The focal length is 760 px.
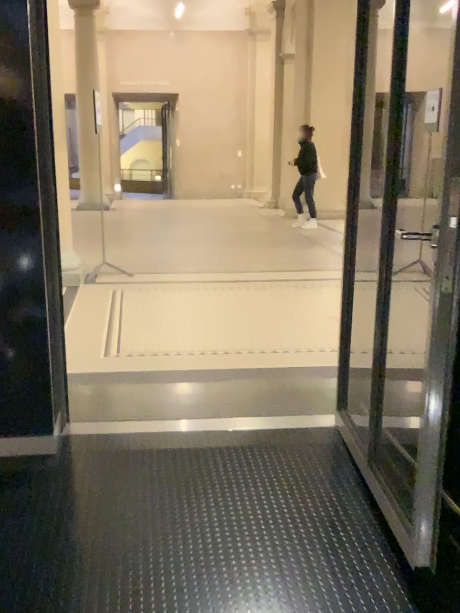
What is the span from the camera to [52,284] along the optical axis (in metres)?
3.47

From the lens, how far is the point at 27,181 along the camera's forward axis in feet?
10.5

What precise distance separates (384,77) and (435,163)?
2.21ft

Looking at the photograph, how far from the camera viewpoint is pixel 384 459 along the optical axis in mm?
2894

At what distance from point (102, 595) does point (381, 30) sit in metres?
2.08

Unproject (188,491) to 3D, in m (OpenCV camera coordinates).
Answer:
(-0.17, 0.74, 3.02)

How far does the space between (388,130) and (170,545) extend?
1640 mm

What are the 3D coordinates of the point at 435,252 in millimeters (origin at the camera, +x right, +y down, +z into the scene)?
(578, -151, 2195)

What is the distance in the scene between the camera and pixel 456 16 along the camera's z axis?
204 cm

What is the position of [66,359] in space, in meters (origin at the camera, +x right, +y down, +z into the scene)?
(-0.99, 0.32, 4.60)

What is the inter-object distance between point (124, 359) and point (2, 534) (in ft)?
6.76

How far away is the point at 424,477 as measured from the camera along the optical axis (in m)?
2.29

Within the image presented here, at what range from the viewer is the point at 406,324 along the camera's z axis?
285cm

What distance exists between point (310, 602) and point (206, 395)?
1918mm

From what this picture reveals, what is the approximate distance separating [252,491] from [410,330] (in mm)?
886

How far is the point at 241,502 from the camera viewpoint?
9.65 ft

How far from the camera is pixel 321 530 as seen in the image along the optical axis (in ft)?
8.99

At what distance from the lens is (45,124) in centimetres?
332
